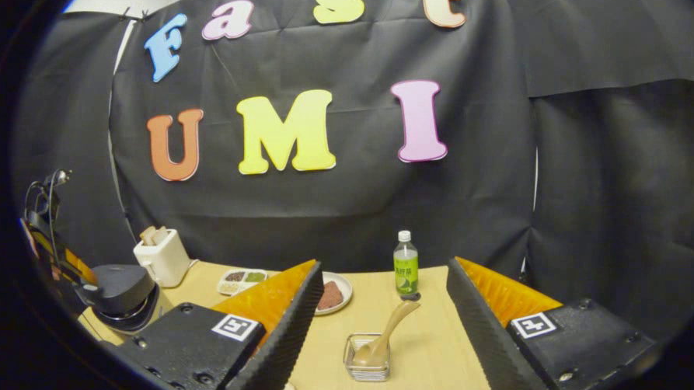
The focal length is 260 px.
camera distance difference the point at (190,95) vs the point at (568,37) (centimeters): 37
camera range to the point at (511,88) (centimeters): 68
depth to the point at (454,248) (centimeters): 82
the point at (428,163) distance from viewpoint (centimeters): 77
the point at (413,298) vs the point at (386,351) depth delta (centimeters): 24
